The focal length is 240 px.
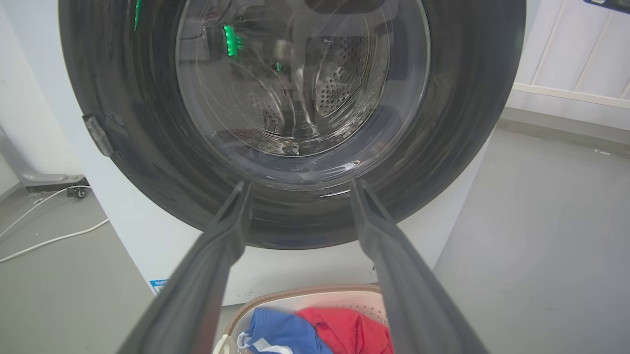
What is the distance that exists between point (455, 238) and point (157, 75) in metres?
0.806

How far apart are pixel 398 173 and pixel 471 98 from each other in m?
0.131

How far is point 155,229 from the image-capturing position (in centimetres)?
37.2

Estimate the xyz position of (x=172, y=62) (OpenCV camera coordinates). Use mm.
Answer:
(-157, -120, 265)

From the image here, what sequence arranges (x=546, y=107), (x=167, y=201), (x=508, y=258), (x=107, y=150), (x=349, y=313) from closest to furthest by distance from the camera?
(x=107, y=150) < (x=167, y=201) < (x=349, y=313) < (x=508, y=258) < (x=546, y=107)

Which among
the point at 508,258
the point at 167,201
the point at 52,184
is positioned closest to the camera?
the point at 167,201

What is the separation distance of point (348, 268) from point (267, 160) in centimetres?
29.6

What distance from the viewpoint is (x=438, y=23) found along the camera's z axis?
257 millimetres

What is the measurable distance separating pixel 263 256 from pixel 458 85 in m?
0.405

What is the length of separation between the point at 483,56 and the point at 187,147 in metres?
0.367

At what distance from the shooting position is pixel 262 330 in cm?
37.6

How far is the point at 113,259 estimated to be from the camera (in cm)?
65.1

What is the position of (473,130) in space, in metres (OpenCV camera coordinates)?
(0.211, -0.053, 0.311)

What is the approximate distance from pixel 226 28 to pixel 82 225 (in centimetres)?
88.9

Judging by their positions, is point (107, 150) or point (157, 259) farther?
point (157, 259)

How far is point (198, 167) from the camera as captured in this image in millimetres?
312

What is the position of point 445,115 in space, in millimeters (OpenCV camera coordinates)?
(172, -71, 309)

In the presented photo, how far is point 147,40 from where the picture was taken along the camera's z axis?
23.8cm

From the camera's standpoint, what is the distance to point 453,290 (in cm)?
56.6

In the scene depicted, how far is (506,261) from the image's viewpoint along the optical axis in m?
0.635

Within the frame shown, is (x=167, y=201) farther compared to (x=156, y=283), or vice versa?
(x=156, y=283)

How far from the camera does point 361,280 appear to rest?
0.537m

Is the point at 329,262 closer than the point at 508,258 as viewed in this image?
Yes
